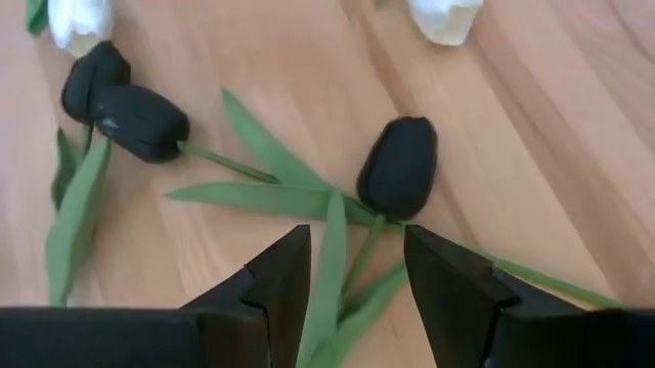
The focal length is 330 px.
**Operator check: the black tulips at (138, 122) left or right of TCP? Tell me briefly.**
The black tulips at (138, 122)? left.

**How far does the hand have to reach forward to get level with the black tulips at (138, 122)? Tell me briefly.**
Close to 6 centimeters.

**vertical gripper-frame offset to the black tulips at (138, 122)? Tell me briefly.**
Go 3 centimeters up.

